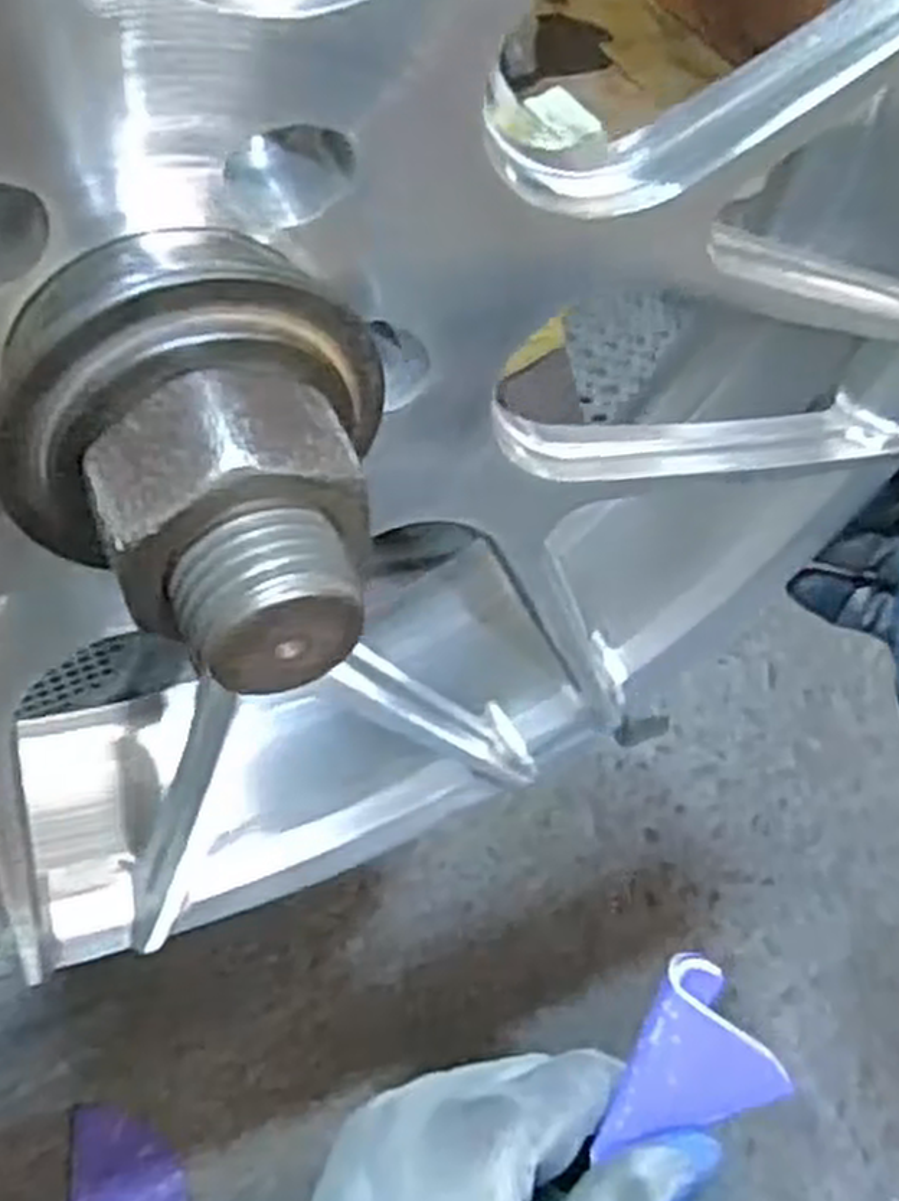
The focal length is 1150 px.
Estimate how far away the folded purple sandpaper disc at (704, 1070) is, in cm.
36.0
